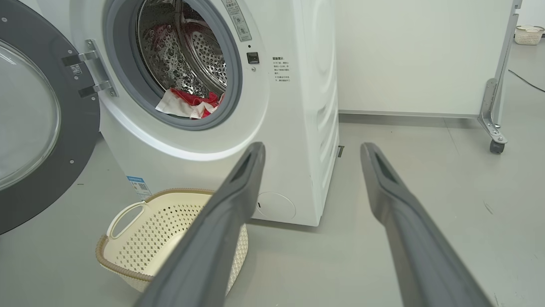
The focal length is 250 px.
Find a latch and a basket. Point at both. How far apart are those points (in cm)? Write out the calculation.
Latch: pixel (89, 57), depth ≈ 53.5 cm
Basket: pixel (131, 252), depth ≈ 55.7 cm
Offset in the image plane ≈ 45.2 cm
Depth offset = 55.7 − 53.5 = 2.2 cm
Distance = √(offset in the image plane² + depth offset²) = √(45.2² + 2.2²) = 45.3 cm
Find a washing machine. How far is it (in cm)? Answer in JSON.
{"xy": [222, 7], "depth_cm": 42.5}
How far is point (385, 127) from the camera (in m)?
1.164
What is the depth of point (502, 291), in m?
0.499
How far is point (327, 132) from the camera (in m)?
0.700
